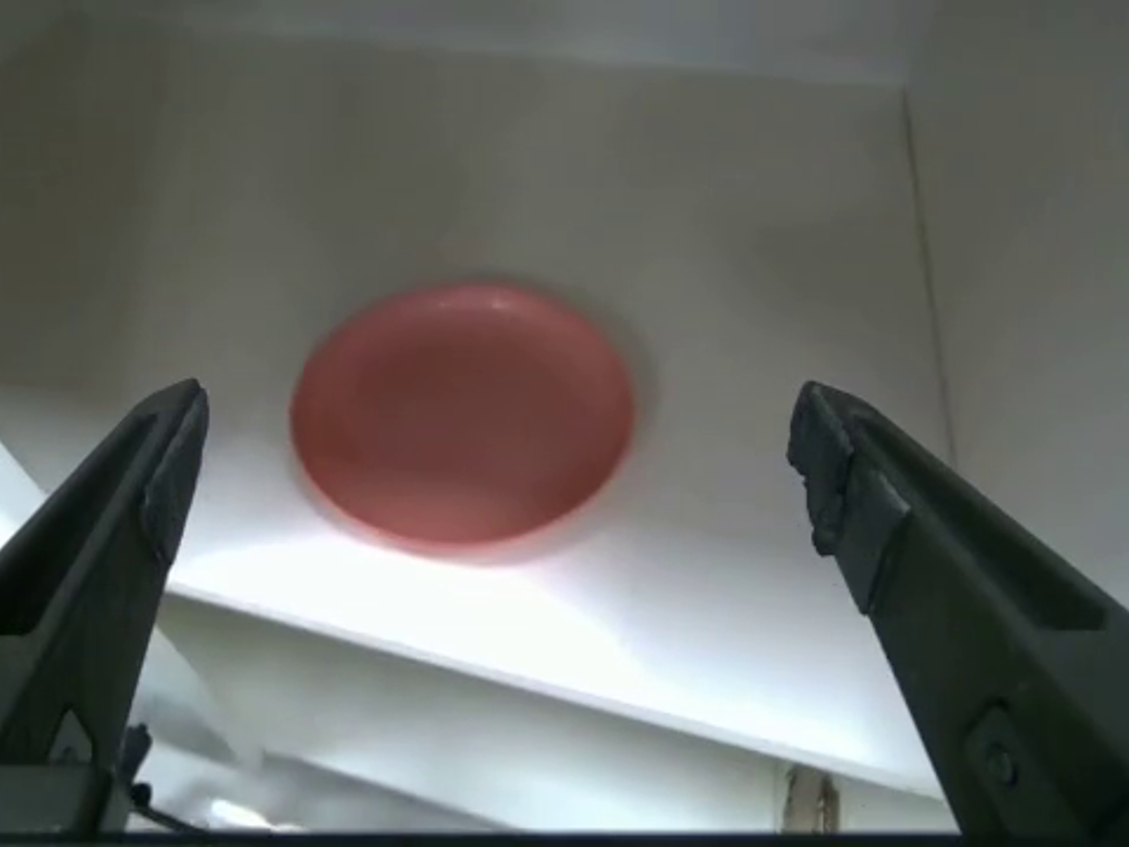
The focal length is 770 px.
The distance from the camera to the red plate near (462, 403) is 37 cm.
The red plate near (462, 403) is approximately 16 cm in width.
